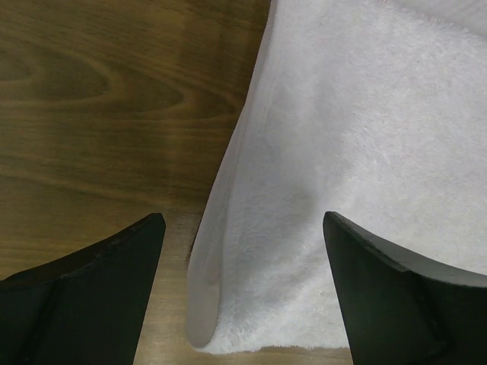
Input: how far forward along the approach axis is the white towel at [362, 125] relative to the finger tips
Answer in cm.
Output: It's 4.7 cm.
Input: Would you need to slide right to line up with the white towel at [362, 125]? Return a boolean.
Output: True
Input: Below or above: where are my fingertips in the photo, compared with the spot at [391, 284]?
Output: The fingertips appear above the spot at [391, 284] in the photo.
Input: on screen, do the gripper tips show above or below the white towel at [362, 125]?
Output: In the photo, the gripper tips are below the white towel at [362, 125].
